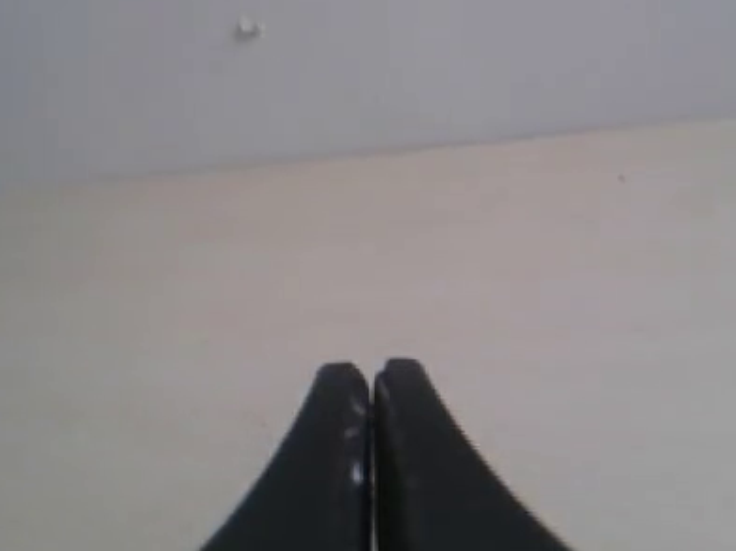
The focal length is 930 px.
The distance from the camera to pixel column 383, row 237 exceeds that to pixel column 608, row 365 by 6 inches.
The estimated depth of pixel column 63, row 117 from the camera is 33 inches.
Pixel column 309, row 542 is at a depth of 3 inches.
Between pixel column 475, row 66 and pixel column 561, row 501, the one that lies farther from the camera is pixel column 475, row 66.
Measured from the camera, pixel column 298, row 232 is 27 inches away.
